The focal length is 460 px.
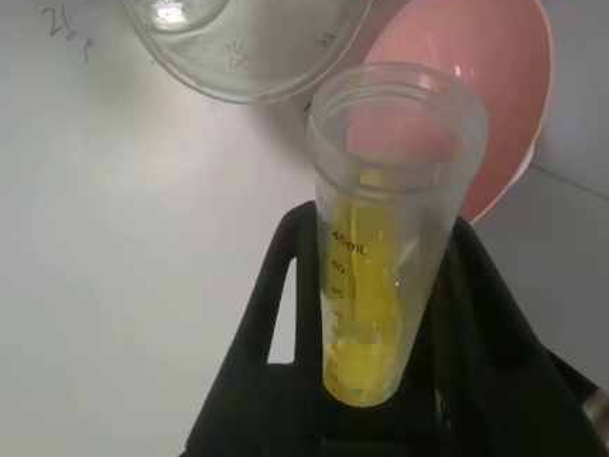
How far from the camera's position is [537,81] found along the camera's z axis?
0.268 meters

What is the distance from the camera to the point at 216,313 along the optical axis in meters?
0.320

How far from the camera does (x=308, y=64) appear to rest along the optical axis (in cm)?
26.5

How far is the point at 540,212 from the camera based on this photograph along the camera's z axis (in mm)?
469

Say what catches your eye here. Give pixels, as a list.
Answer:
- yellow tube [379,236]

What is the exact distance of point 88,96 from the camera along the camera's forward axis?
221 millimetres

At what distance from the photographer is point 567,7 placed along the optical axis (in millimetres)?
297

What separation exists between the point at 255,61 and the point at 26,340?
0.654 ft

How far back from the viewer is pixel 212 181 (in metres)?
0.271

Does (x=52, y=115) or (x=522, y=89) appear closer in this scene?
(x=52, y=115)

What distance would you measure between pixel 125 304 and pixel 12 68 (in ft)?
0.457

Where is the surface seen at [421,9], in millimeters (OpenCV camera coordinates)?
(67, -124, 257)

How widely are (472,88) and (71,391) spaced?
31.8 centimetres

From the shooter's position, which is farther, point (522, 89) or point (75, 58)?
point (522, 89)

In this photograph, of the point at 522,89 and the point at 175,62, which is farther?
the point at 522,89

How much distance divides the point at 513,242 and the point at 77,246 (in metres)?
0.481

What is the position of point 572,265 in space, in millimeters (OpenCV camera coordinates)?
(290, 40, 474)

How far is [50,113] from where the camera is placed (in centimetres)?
21.7
